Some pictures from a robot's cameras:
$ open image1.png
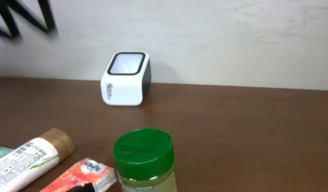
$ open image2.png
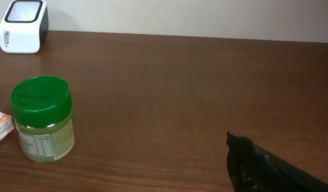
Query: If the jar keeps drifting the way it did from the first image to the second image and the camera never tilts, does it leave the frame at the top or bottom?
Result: top
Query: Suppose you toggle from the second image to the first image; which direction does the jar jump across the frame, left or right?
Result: right
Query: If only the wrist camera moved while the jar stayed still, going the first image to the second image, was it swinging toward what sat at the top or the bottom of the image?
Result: the bottom
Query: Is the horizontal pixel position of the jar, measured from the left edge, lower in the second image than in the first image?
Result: yes
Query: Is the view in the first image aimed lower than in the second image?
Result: no
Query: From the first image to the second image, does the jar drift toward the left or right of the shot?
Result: left
